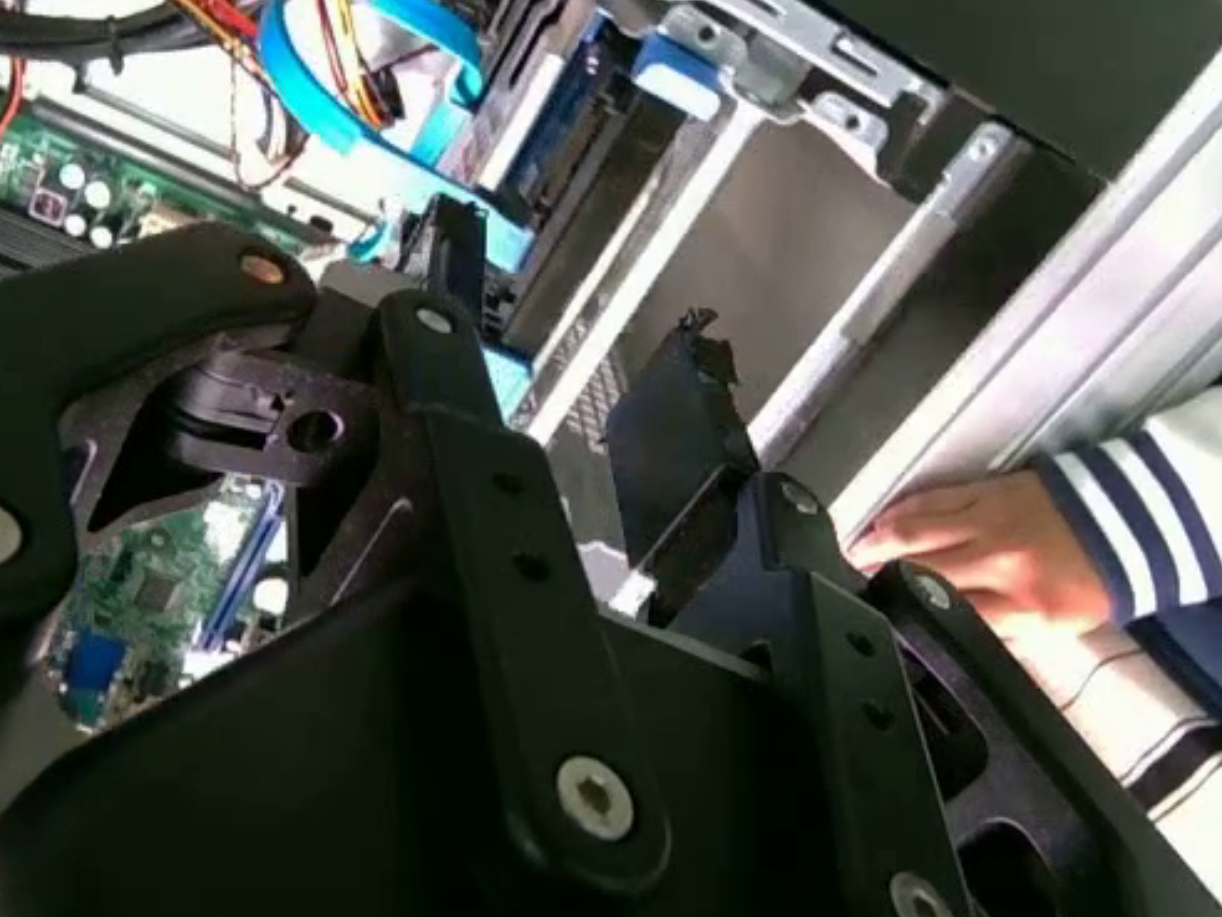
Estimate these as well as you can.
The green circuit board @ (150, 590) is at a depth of 432 mm.
